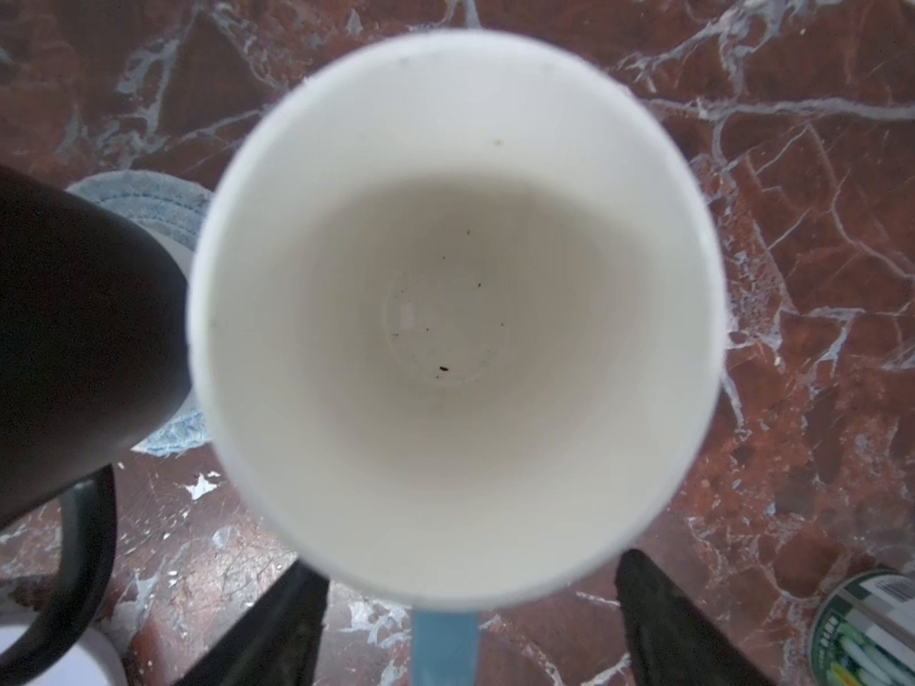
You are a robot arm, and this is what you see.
How far do I need to slide sideways to line up with the light blue cup at column 456, row 301?
0.6 cm to the left
How far do I need to slide sideways to line up with the tin can?
19.2 cm to the right
How far do I need to slide sideways to line up with the black mug at column 60, row 353?
8.0 cm to the left
